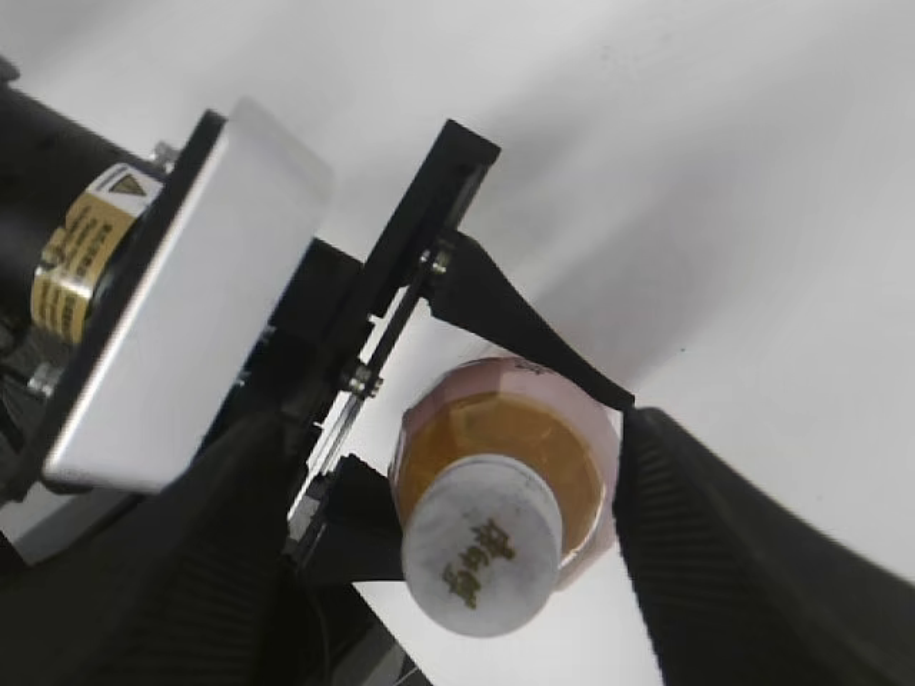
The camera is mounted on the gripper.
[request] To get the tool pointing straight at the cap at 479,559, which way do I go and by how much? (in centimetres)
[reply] right by 0.5 cm; down by 2.0 cm
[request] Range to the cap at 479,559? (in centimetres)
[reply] 12.8 cm
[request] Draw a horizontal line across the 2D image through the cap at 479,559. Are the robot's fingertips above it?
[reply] yes
